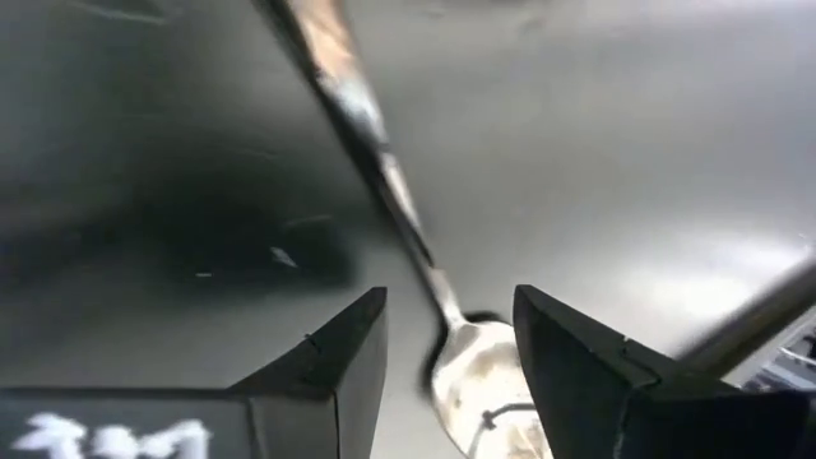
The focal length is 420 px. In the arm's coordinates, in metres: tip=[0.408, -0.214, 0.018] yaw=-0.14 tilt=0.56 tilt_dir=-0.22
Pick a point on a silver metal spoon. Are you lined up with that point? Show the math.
Silver metal spoon: pixel (478, 371)
Where the gripper would land: (405, 267)
Error right in the image ≈ 0.027 m
Error up in the image ≈ -0.047 m
Image right, in the arm's axes = (cos(yaw), sin(yaw)) = (cos(-0.14), sin(-0.14)) = (0.990, -0.140)
Image up, in the arm's axes = (-sin(yaw), cos(yaw)) = (0.140, 0.990)
Move = error right * image right + error up * image up = 0.027 * (0.990, -0.140) + (-0.047) * (0.140, 0.990) = (0.020, -0.050) m
New position = tip + move = (0.408, -0.214) + (0.020, -0.050) = (0.428, -0.264) m
Length of the move = sqrt(0.020^2 + (-0.050)^2) = 0.054 m
Lined up (within 0.02 m)? 0.054 >= 0.02, so no
